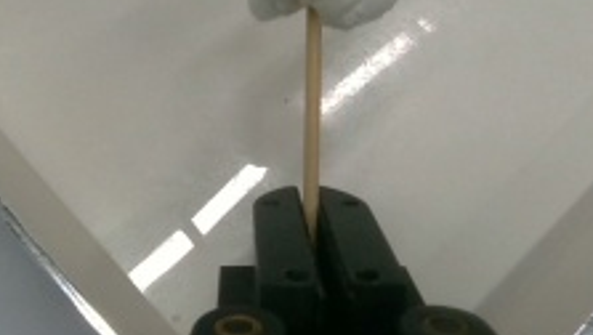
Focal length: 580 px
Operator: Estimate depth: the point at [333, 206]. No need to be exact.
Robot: Roughly 9 cm from the viewpoint.
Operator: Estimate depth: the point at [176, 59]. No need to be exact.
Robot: Roughly 12 cm from the viewpoint.
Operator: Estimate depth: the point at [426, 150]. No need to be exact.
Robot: Roughly 13 cm from the viewpoint.
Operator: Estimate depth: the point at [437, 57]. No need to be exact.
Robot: Roughly 13 cm from the viewpoint.
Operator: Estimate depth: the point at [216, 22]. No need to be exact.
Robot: Roughly 13 cm from the viewpoint.
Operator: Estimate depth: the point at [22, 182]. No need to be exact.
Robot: Roughly 11 cm from the viewpoint.
